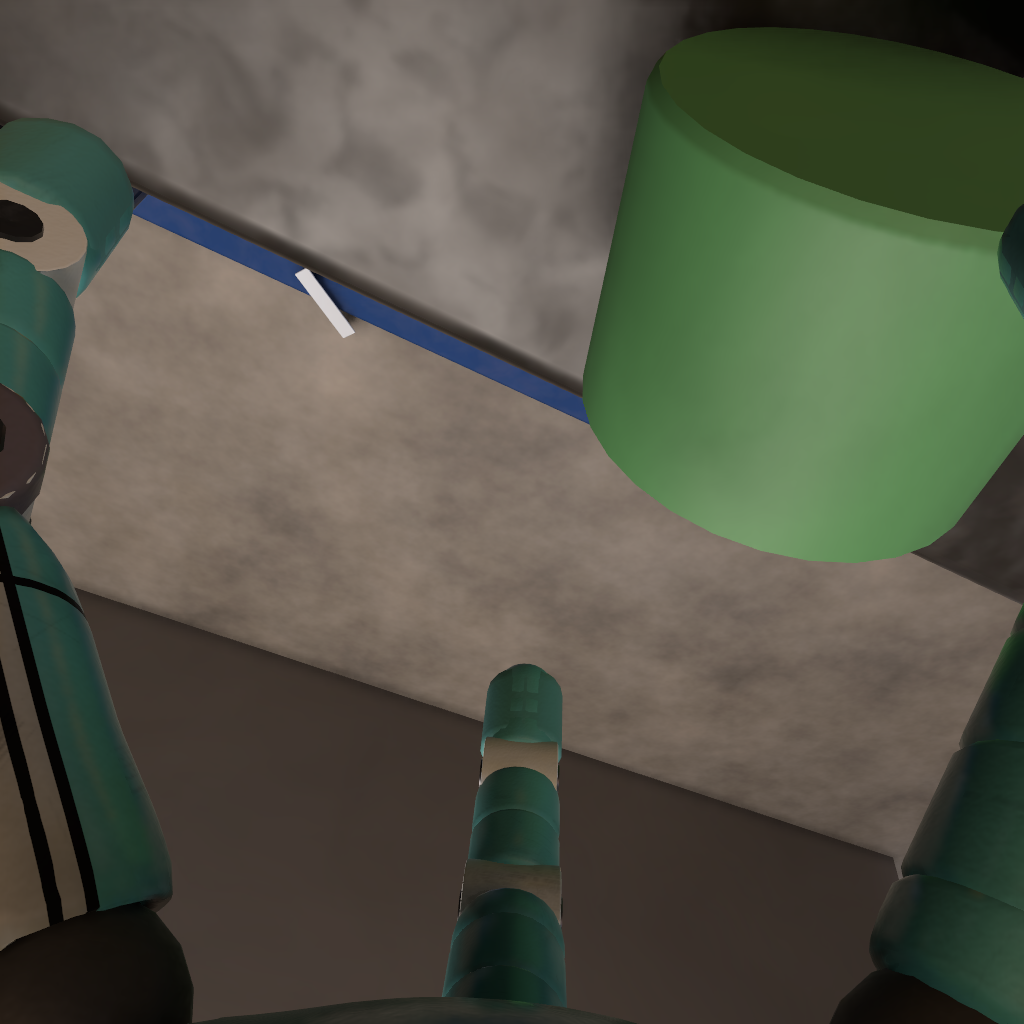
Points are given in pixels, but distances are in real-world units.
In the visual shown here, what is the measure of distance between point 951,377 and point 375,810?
71.08 inches

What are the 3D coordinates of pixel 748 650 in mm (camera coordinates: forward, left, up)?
(1769, -524, -307)

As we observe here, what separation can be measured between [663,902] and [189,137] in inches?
82.11

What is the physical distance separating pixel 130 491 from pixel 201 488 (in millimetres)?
147

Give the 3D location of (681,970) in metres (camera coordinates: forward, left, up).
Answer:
(1.875, -0.398, -1.076)

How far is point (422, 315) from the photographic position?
0.932ft

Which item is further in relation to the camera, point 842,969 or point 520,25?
point 842,969

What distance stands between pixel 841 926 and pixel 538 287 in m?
2.422

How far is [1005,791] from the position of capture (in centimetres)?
5.1

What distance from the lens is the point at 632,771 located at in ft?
7.149

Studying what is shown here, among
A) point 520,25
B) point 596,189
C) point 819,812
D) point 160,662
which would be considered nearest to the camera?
point 520,25

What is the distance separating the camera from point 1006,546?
0.340 meters

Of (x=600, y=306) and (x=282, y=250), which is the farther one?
(x=282, y=250)

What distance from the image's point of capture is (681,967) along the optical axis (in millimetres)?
1880

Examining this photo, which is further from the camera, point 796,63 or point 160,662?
point 160,662

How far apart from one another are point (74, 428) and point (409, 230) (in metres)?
1.416

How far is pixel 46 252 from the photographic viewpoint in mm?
78

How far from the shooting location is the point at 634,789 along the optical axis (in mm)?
2144

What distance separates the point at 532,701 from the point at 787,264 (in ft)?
0.315

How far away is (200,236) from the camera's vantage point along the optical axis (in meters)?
1.151

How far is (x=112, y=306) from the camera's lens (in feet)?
4.157

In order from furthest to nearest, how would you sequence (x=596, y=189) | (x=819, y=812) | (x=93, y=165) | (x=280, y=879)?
(x=819, y=812)
(x=280, y=879)
(x=596, y=189)
(x=93, y=165)

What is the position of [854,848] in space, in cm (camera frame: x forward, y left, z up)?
(238.2, -102.1, -100.3)
